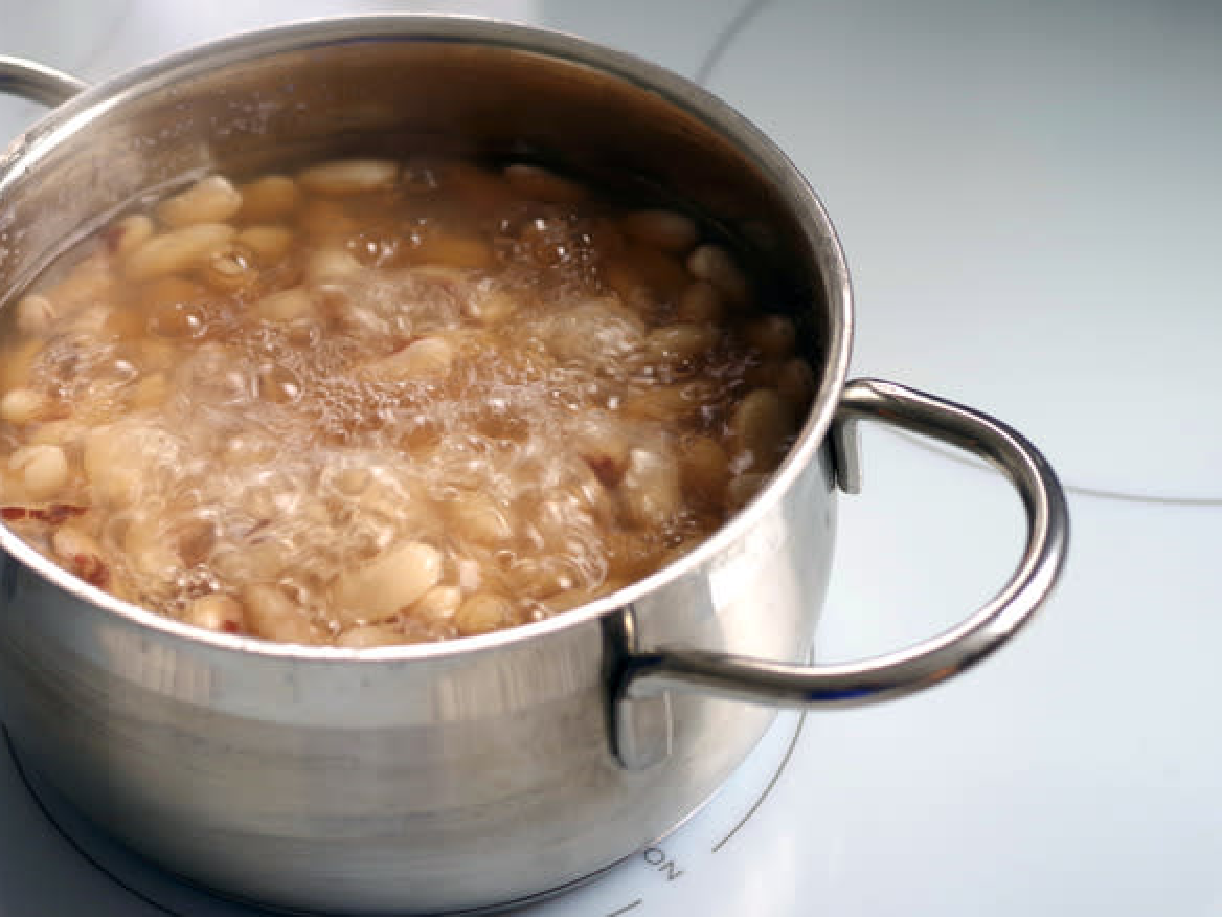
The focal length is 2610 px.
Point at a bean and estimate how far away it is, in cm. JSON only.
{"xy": [176, 250], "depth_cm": 52.5}
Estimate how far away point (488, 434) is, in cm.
48.2
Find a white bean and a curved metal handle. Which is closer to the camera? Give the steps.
White bean: pixel (386, 583), depth ~ 44.2 cm
Curved metal handle: pixel (936, 647), depth ~ 39.3 cm
Depths: 39.3 < 44.2
Answer: curved metal handle
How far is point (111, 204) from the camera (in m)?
0.53
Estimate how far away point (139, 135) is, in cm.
52.2
